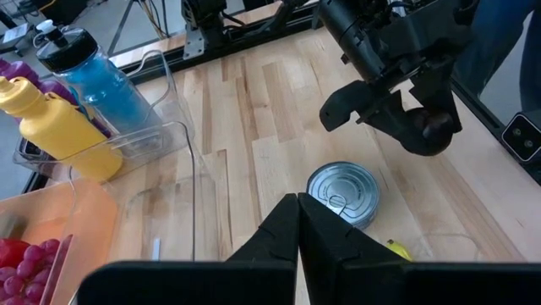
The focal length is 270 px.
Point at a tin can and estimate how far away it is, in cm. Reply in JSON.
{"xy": [342, 193], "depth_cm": 32.4}
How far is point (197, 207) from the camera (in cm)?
39.7
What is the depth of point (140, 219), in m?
0.41
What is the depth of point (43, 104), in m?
0.37
